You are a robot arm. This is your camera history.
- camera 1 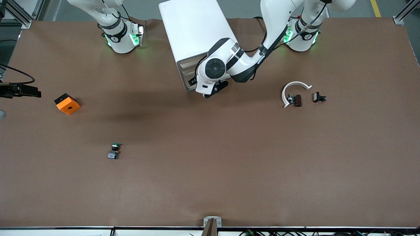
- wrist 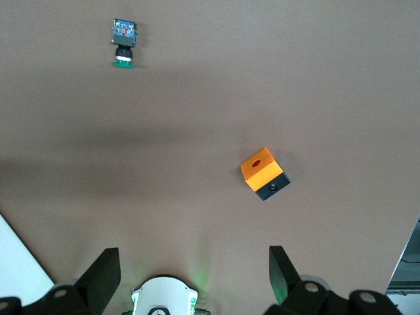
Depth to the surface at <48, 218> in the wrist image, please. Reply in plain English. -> 0.623 m or so.
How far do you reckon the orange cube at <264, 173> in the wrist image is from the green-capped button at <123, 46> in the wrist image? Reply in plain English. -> 0.355 m or so.
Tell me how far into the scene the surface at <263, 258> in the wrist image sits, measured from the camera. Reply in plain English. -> It's 0.707 m away.
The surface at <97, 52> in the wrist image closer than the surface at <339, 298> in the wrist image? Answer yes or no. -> no
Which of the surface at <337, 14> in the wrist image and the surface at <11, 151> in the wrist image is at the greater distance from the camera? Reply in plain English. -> The surface at <11, 151> in the wrist image is the farther one.
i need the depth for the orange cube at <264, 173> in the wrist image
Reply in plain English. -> It's about 0.510 m away.
